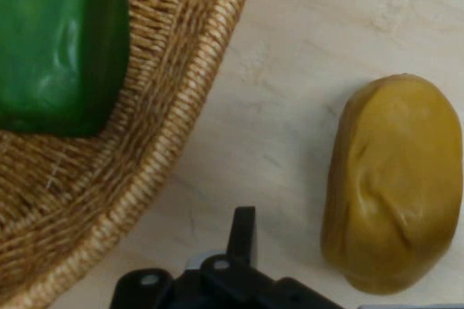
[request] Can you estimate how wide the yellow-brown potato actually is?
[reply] It's about 2.3 in across.
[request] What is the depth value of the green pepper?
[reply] I'd say 8.4 in.
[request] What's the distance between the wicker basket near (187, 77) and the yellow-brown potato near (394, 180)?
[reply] Around 3.6 in.
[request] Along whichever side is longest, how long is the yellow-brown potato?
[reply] 3.8 in end to end.
